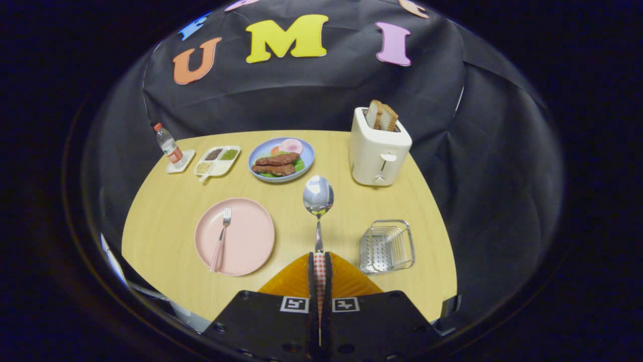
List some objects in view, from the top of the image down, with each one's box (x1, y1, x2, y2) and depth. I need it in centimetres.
- bread slice: [366, 100, 398, 131], 35.1 cm
- white toaster: [349, 107, 412, 186], 35.0 cm
- blue plate: [248, 137, 315, 183], 49.3 cm
- white divided tray: [193, 145, 241, 176], 43.9 cm
- grilled meat: [255, 152, 299, 166], 43.1 cm
- grilled meat: [252, 164, 295, 176], 40.9 cm
- pink plate: [195, 198, 274, 276], 29.7 cm
- metal wire basket: [359, 220, 415, 275], 29.7 cm

